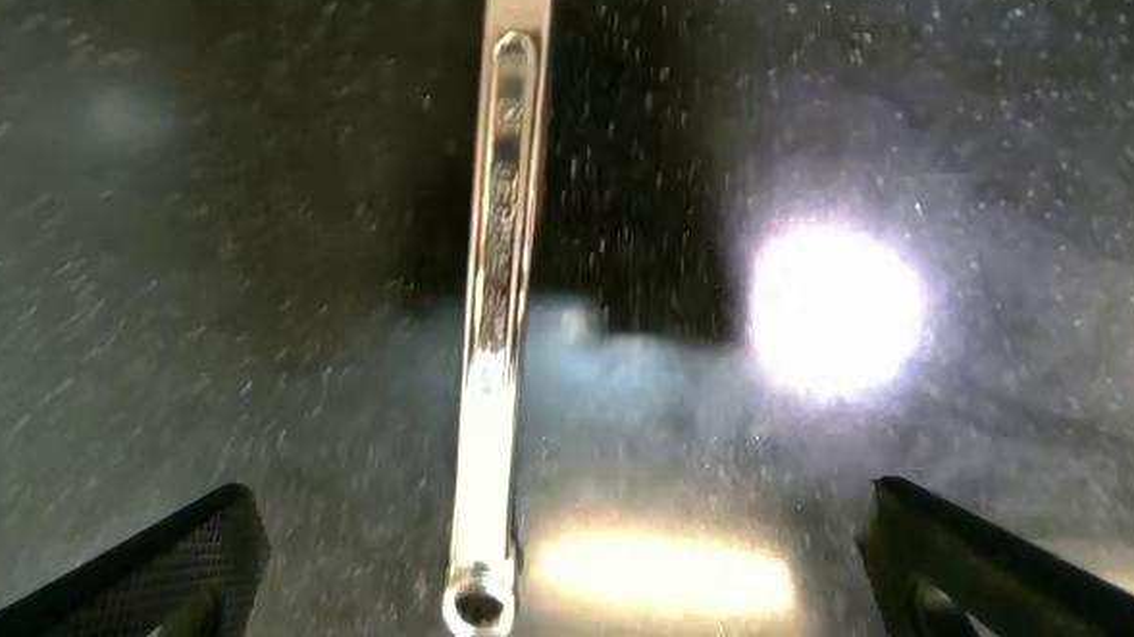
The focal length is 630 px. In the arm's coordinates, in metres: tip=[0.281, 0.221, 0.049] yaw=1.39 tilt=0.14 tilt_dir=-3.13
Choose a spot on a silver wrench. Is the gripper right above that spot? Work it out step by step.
Silver wrench: at (493, 330)
Where the gripper would land: (560, 377)
Offset right in the image ≈ -0.016 m
Offset up in the image ≈ 0.011 m
Image right, in the arm's axes = (cos(yaw), sin(yaw)) = (cos(1.39), sin(1.39)) = (0.180, 0.984)
Image up, in the arm's axes = (-sin(yaw), cos(yaw)) = (-0.984, 0.180)
Move = offset right × image right + offset up × image up = -0.016 × (0.180, 0.984) + 0.011 × (-0.984, 0.180) = (-0.014, -0.014) m
Target = tip + move = (0.281, 0.221) + (-0.014, -0.014) = (0.267, 0.207) m
Length of the move = √((-0.014)² + (-0.014)²) = 0.01980 m
Lined up (within 0.02 m)? 0.01980 < 0.02, so yes
